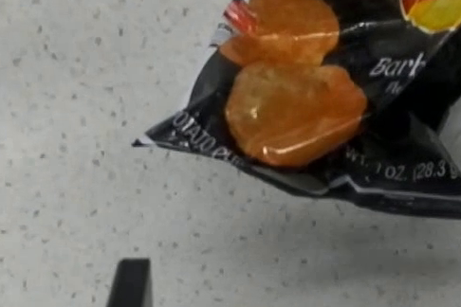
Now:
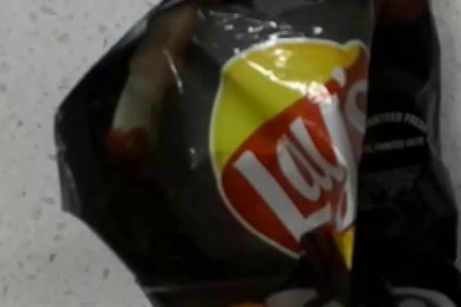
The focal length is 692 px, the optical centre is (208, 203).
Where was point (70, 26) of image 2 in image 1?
out of view
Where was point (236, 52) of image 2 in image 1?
out of view
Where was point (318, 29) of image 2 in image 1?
out of view
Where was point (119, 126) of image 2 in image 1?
out of view
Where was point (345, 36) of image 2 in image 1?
out of view
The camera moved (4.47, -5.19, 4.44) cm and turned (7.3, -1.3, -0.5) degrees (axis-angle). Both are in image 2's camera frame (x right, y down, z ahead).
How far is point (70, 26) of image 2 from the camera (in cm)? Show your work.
Match in image 1: out of view, so can't triangulate
Estimated depth ≈ 19.1 cm
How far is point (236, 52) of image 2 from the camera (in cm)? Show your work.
Match in image 1: out of view, so can't triangulate
Estimated depth ≈ 14.7 cm
